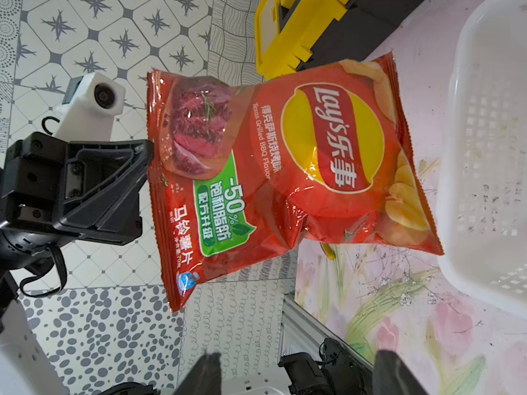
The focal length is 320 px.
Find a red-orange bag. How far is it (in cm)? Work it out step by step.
Location: (284, 160)
Endpoints: (151, 193), (409, 138)
Size in pixels = sqrt((409 - 151)^2 + (193 - 138)^2) = 264 px
Actual size ≈ 19.5 cm
Depth = focal length * actual size / size in pixels = 320 * 19.5 / 264 = 23.6 cm
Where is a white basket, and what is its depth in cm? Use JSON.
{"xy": [526, 258], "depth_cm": 33.4}
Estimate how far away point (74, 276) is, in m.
0.636
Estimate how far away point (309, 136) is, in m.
0.223
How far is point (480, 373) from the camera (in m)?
0.388
